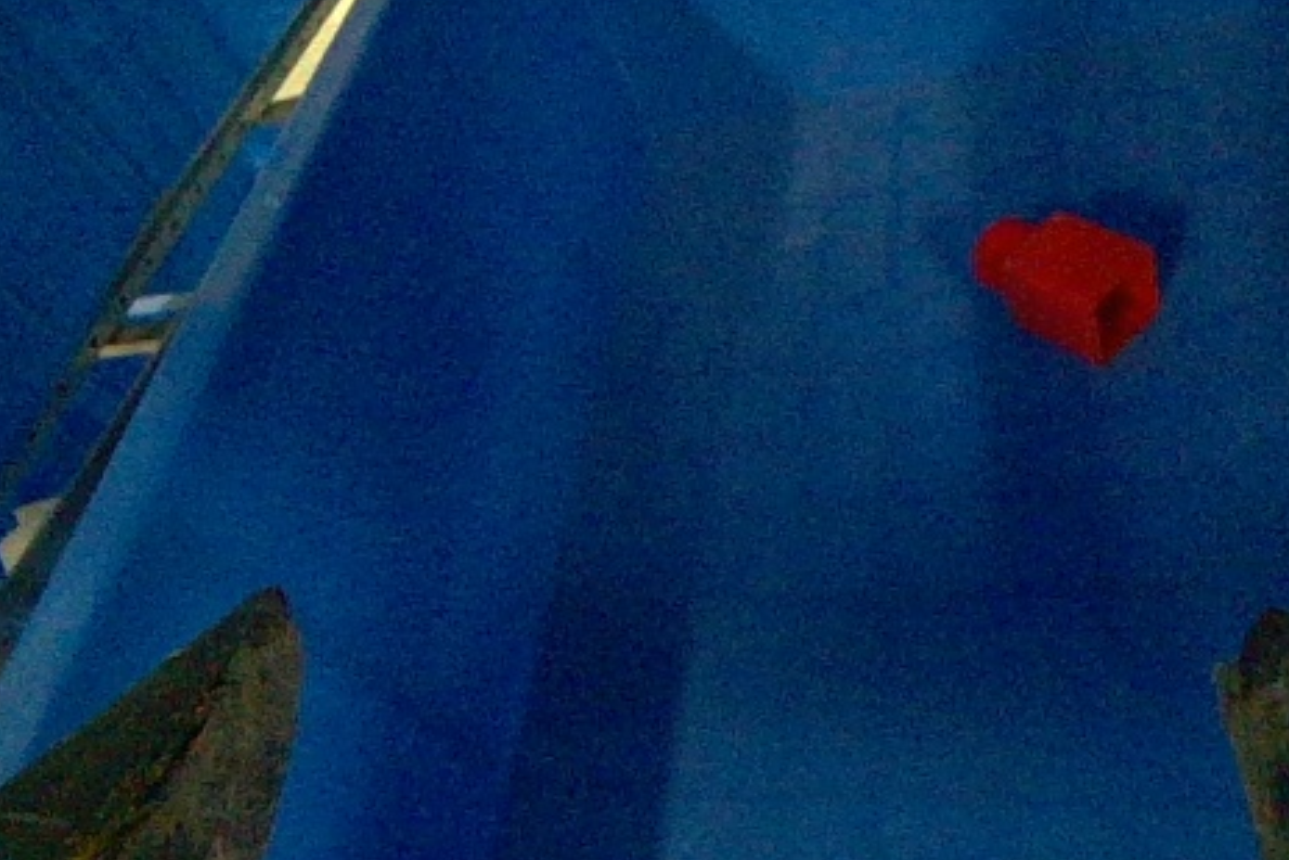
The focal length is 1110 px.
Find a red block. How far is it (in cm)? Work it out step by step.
Location: (1070, 288)
Endpoints: (980, 234), (1154, 321)
Apparent span = sqrt((1154 - 980)**2 + (321 - 234)**2) = 195 px
Physical span ~ 6.6 cm
Distance from the camera = focal length * physical span / apparent span = 1110 * 6.6 / 195 = 37.6 cm
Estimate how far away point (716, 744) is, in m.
0.345
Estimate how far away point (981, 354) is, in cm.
39.9
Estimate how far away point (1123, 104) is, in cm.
44.9
